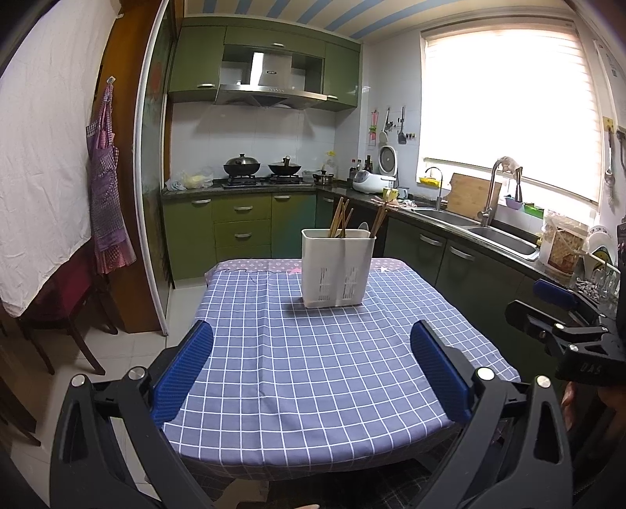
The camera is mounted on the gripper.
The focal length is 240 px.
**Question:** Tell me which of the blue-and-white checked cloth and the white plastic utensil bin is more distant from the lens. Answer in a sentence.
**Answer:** It would be the white plastic utensil bin.

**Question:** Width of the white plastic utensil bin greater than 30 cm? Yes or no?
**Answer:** No.

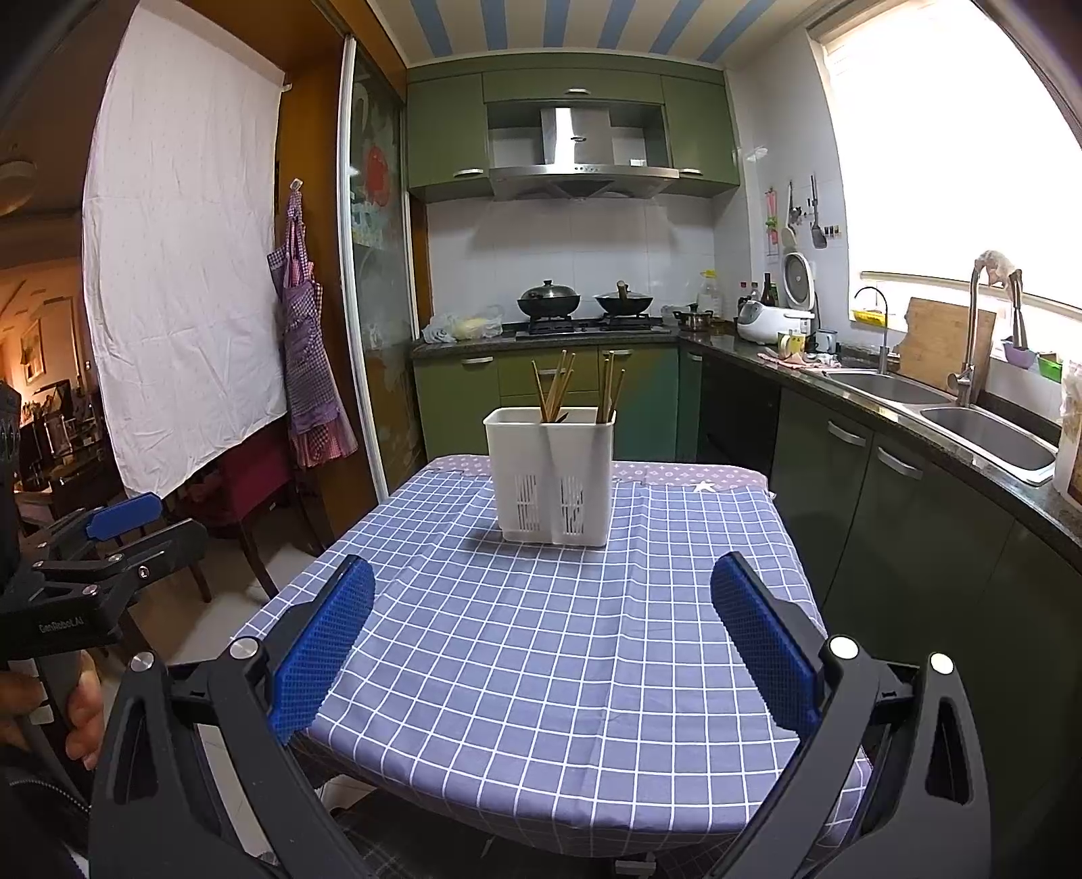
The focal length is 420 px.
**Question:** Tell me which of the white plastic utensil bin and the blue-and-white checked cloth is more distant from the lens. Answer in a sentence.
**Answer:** It would be the white plastic utensil bin.

